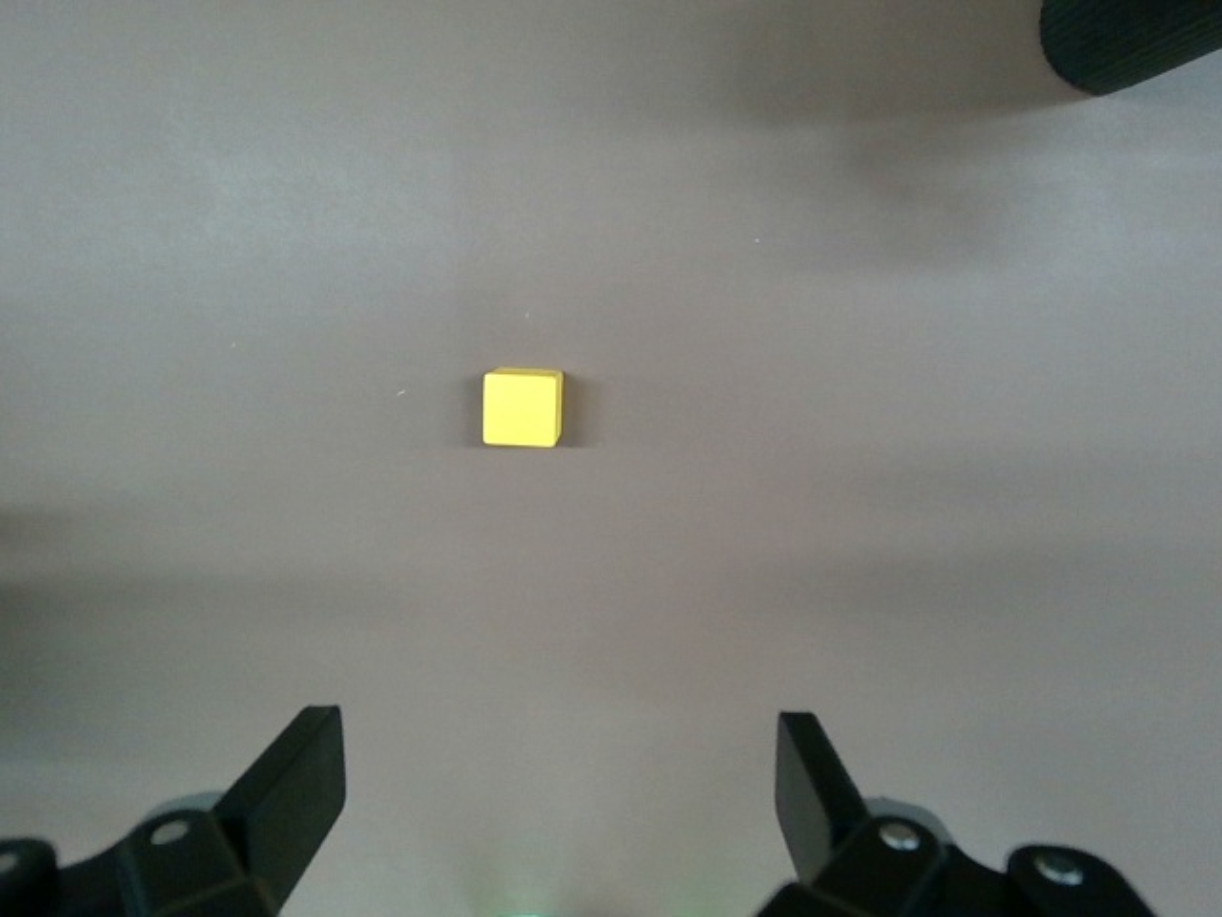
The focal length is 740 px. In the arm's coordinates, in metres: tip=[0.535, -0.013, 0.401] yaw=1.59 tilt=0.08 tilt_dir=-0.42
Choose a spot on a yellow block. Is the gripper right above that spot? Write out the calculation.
Yellow block: at (522, 405)
Going straight down, the gripper lands at: (614, 440)
Gap right in the image ≈ -0.062 m
Gap up in the image ≈ 0.032 m
Image right, in the arm's axes = (cos(yaw), sin(yaw)) = (cos(1.59), sin(1.59)) = (-0.019, 1.000)
Image up, in the arm's axes = (-sin(yaw), cos(yaw)) = (-1.000, -0.019)
Move = gap right · image right + gap up · image up = -0.062 · (-0.019, 1.000) + 0.032 · (-1.000, -0.019) = (-0.031, -0.063) m
Goal = tip + move = (0.535, -0.013) + (-0.031, -0.063) = (0.504, -0.076) m
Distance to move = √((-0.031)² + (-0.063)²) = 0.070 m
Lined up (within 0.02 m)? 0.070 ≥ 0.02, so no
